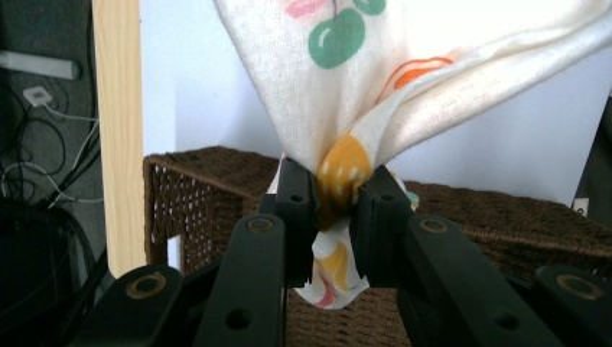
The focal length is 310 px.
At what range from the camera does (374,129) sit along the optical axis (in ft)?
0.29

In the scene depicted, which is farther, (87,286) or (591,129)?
(87,286)

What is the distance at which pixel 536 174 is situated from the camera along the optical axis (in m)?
0.30

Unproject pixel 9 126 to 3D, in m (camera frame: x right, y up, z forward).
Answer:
(-1.307, 0.209, 1.370)

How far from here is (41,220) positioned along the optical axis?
132.5cm

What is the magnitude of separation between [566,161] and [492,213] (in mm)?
101

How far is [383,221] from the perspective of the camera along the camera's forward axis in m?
0.08

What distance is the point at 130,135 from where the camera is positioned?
0.43 meters

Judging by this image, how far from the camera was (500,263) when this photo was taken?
320mm

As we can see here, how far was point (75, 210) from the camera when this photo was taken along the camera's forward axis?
1371 millimetres

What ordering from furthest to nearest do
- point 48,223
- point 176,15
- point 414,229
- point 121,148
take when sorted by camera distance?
point 48,223, point 121,148, point 176,15, point 414,229

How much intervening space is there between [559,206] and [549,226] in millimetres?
68

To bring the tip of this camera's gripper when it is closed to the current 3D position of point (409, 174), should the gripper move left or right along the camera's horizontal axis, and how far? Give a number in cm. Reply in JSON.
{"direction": "right", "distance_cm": 9.9}

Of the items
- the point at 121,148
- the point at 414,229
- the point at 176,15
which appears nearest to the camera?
the point at 414,229

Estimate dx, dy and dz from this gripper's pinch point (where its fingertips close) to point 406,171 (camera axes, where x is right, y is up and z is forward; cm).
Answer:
(9.6, 1.0, 21.6)

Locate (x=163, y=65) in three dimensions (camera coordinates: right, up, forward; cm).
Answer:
(-17.5, 13.2, 38.2)

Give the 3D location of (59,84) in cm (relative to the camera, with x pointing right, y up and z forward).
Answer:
(-99.1, 35.9, 124.9)

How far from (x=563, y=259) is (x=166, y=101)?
45.5cm

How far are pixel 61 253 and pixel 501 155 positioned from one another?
167.8cm

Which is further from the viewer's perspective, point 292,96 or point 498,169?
point 498,169

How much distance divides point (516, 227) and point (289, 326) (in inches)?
11.75

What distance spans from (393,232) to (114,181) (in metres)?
0.49

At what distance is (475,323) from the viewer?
4.6 centimetres

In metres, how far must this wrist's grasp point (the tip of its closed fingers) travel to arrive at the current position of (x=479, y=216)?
0.19

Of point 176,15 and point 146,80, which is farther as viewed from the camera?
point 146,80

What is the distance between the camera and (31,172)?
55.09 inches

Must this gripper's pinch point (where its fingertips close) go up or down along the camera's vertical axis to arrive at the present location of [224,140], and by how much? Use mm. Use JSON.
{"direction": "up", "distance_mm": 48}
